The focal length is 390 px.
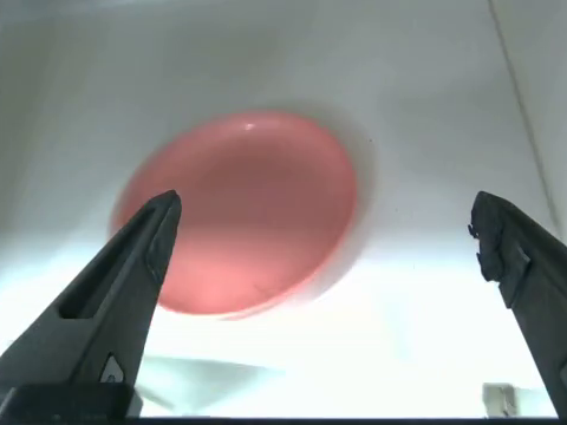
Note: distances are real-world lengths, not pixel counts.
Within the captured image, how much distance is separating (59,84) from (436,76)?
419mm

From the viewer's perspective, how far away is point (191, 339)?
237 millimetres

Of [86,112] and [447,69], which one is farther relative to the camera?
[86,112]

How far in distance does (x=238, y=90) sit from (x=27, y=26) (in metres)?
0.446

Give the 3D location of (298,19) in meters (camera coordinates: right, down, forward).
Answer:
(0.015, -0.203, 0.402)

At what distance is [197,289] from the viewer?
0.238m

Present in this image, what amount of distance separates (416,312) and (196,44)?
1.201 feet

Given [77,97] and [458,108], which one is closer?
[458,108]

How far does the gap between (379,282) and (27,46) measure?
0.598 metres

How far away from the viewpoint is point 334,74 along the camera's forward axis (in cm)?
33.7

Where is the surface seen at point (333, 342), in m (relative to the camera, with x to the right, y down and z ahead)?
(0.028, 0.072, 0.212)

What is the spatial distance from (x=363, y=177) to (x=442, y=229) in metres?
0.065

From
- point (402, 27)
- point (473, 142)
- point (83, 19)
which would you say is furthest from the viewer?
point (83, 19)

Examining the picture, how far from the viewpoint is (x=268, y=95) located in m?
0.346

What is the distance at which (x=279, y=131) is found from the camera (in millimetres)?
295

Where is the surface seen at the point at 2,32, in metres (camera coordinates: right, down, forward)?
(-0.428, -0.276, 0.606)

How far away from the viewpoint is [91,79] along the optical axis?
1.460ft

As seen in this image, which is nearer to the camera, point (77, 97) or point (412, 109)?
point (412, 109)

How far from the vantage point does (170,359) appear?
24.1 centimetres

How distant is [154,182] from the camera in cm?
30.1

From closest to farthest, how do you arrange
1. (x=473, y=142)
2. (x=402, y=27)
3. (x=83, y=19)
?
1. (x=473, y=142)
2. (x=402, y=27)
3. (x=83, y=19)

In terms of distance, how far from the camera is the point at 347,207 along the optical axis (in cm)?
24.0

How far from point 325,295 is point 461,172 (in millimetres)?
119
